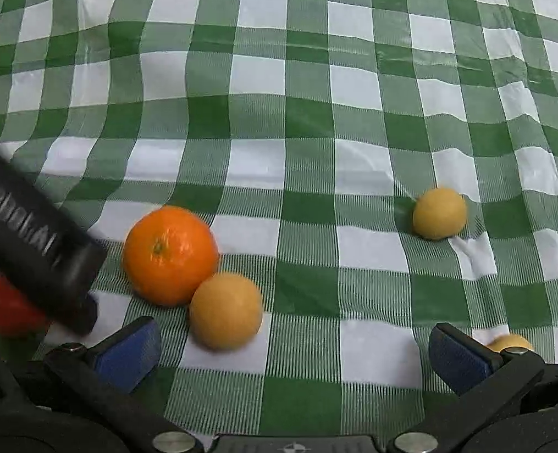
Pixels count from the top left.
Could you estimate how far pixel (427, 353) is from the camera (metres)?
0.153 metres
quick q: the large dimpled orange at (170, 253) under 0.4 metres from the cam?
Yes
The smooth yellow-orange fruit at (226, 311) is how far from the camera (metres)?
0.144 metres
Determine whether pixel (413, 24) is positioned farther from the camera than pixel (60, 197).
Yes
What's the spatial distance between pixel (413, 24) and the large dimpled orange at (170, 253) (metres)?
0.233 metres
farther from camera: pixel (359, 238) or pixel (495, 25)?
Pixel (495, 25)
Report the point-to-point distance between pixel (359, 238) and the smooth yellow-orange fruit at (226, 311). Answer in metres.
0.084 metres
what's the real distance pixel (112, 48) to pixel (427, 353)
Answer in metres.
0.263 metres
